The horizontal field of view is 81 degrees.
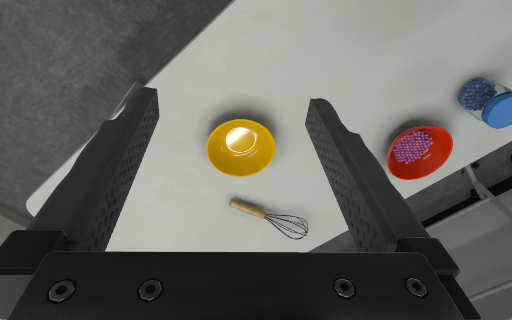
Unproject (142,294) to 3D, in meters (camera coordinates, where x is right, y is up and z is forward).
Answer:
(-0.020, -0.024, 0.054)

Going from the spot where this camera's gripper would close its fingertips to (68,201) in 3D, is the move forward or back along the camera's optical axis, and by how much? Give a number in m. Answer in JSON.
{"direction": "back", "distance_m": 0.081}

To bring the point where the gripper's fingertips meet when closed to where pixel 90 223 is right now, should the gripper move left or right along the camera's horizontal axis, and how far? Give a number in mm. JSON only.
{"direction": "left", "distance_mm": 33}

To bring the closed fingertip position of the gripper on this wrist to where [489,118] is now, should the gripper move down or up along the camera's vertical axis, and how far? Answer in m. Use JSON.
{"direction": "up", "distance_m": 0.043}

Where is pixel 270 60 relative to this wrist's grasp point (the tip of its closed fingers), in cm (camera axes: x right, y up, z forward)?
(3.7, 14.6, 36.4)

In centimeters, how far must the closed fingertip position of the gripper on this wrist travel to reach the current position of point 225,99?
41.2

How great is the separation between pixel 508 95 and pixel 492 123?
2.00 inches

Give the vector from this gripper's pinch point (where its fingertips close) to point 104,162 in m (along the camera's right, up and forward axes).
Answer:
(-0.039, -0.030, -0.065)

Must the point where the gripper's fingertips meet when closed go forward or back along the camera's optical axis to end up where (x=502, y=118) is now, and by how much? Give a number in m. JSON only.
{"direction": "forward", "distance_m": 0.358}

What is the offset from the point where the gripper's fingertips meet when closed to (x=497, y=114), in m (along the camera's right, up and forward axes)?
(0.426, 0.049, 0.353)

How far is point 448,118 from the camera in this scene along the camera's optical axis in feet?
2.05

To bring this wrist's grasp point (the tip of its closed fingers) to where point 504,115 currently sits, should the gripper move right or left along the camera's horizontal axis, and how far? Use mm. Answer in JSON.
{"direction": "right", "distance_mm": 440}

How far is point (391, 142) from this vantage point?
65.1 cm

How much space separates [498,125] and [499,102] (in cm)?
4.8

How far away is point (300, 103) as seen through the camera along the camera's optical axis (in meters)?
0.58

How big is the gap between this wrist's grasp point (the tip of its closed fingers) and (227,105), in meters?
0.42

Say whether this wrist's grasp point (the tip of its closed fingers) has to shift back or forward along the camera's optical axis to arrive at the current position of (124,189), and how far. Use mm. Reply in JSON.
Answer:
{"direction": "back", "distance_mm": 57}

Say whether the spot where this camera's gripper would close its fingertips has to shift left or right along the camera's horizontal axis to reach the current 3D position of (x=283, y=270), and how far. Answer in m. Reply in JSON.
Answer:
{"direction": "right", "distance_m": 0.017}

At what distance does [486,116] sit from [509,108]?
0.114 ft

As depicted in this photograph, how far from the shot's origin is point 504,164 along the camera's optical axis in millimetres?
1718
